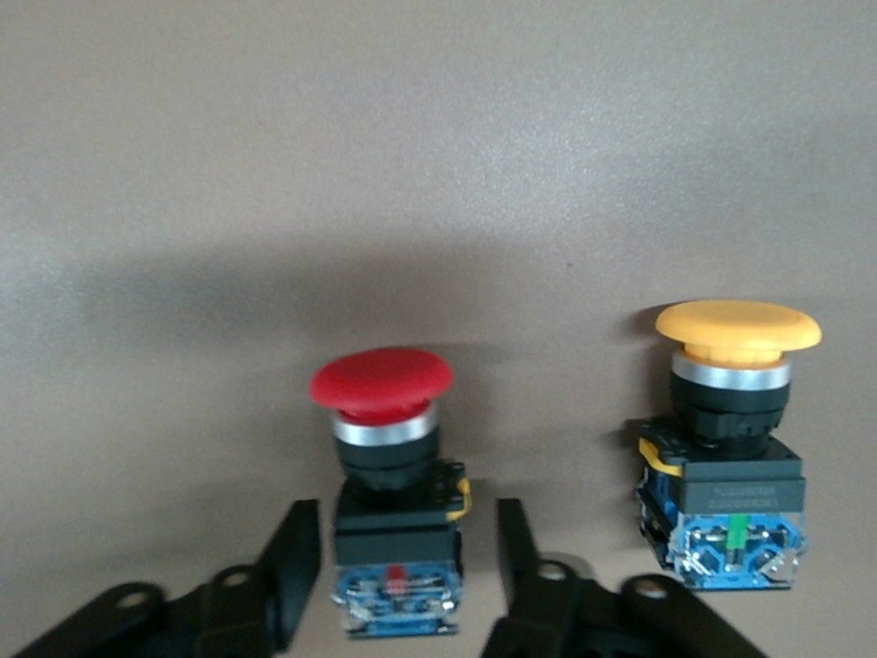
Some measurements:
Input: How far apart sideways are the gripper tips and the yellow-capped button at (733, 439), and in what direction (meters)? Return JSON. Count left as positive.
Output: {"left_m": -0.087}
